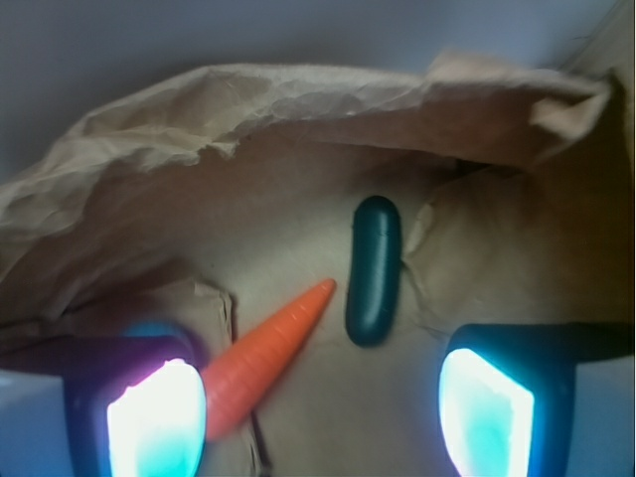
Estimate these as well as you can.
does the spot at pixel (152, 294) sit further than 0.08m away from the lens yep
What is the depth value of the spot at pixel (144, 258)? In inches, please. roughly 7.2in
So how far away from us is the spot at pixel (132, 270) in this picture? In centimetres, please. roughly 18.5cm
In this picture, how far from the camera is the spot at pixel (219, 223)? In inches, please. roughly 7.0in
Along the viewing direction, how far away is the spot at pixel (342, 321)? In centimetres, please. roughly 17.1cm
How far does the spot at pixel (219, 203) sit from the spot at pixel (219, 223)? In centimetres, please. roughly 1.2cm
